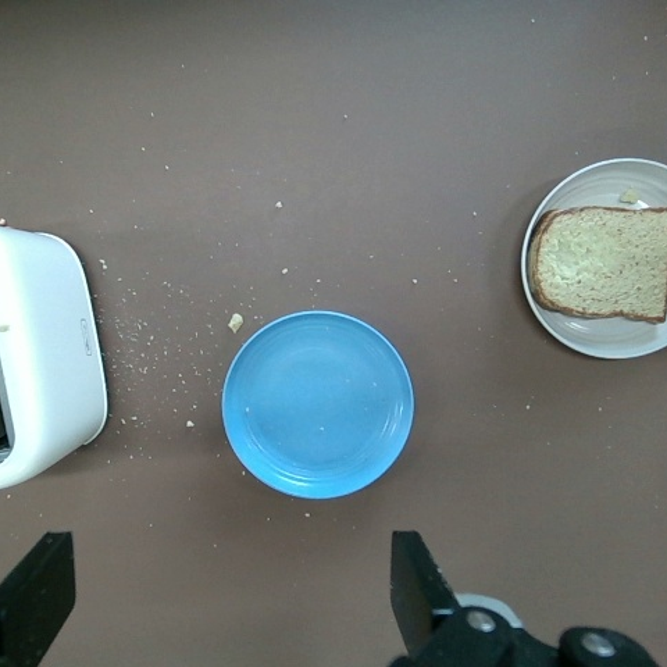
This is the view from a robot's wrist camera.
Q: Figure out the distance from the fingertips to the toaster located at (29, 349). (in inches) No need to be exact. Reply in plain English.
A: 13in from the fingertips.
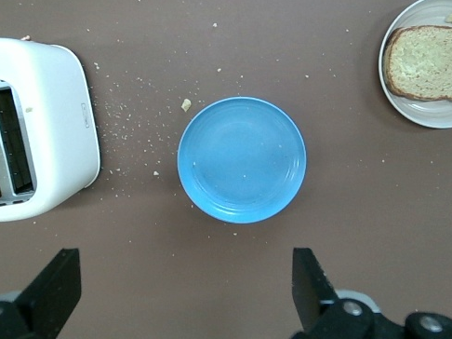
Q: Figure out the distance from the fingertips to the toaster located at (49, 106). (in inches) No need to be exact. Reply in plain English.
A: 13in from the fingertips.
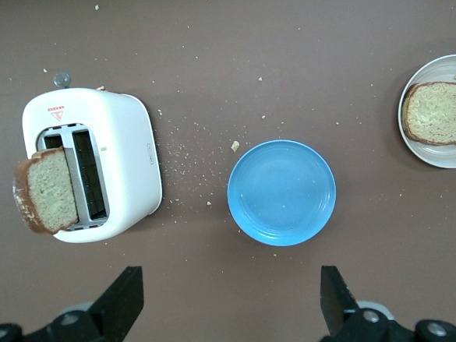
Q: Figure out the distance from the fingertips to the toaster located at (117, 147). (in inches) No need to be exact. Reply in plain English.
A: 13in from the fingertips.
